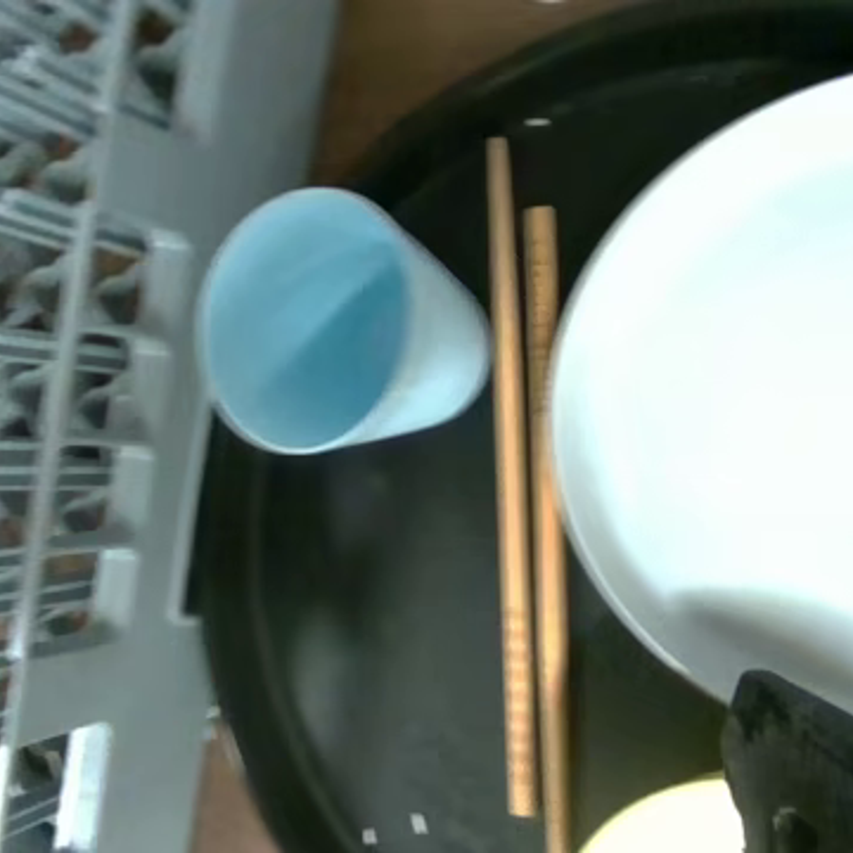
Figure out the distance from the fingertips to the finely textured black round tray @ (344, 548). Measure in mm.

220 millimetres.

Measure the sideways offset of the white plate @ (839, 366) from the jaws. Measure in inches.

Right by 5.7 inches.

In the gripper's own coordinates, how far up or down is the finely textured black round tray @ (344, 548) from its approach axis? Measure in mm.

Down by 106 millimetres.

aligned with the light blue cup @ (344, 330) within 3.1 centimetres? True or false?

True.

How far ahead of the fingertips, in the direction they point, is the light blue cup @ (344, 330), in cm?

19.2 centimetres.

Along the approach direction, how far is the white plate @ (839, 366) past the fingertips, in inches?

5.7 inches.

